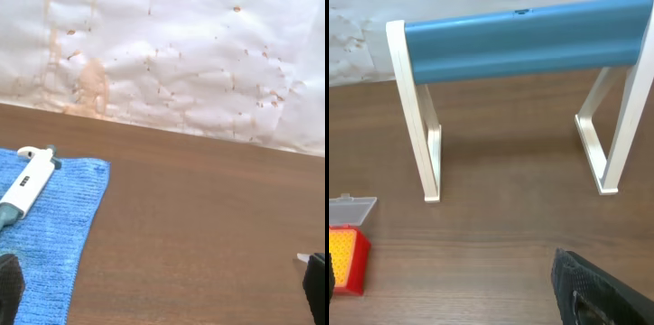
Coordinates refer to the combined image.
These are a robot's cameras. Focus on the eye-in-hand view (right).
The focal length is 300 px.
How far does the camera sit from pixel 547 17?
0.325 metres

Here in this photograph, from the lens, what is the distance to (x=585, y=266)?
88mm

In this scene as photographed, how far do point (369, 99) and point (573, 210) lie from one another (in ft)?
1.602

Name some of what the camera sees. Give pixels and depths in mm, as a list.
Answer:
- stand (526, 38): 336 mm

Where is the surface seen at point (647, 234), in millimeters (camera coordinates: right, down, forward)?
(222, 104, 469)

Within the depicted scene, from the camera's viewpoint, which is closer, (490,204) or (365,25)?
(490,204)

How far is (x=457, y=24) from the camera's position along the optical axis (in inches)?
12.69

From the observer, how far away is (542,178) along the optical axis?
526 millimetres

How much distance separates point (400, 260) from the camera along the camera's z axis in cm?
44.0

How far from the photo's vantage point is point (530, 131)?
58.6cm

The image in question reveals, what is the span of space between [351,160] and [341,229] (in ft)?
0.613

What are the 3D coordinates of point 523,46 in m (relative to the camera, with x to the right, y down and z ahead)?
(0.035, -0.130, 0.342)

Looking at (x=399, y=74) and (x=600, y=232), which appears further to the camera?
(x=600, y=232)

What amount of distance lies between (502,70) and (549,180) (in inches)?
9.10

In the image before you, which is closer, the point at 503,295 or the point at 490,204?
the point at 503,295

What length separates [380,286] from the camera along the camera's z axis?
41.6 cm

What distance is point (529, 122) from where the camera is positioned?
0.598 meters

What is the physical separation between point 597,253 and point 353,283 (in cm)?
34.8
